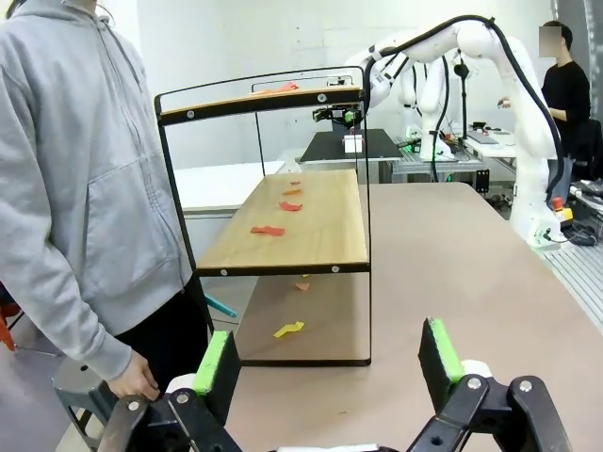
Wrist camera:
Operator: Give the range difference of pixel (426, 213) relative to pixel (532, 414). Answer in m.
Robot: 0.80
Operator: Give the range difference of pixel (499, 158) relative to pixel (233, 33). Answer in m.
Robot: -1.31
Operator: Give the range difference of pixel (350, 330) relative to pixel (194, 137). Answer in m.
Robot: -1.89
